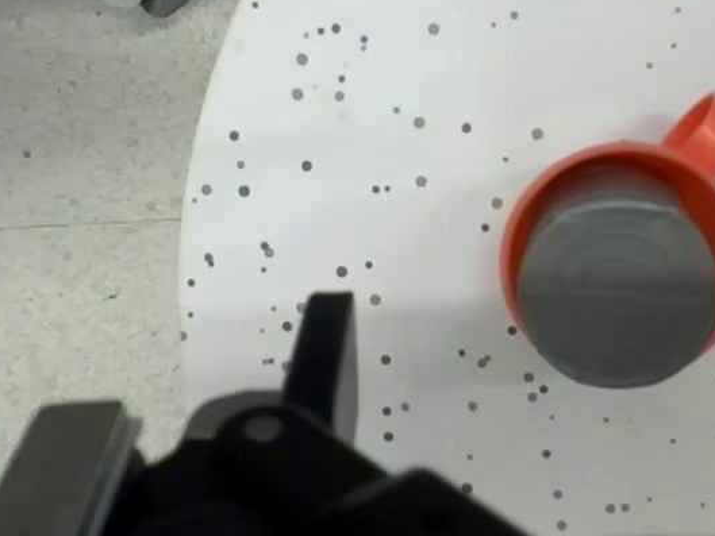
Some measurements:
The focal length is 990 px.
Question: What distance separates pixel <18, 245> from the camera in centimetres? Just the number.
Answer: 90.2

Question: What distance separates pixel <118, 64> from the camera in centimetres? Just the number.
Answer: 85.2

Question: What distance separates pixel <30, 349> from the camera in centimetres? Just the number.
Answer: 92.2

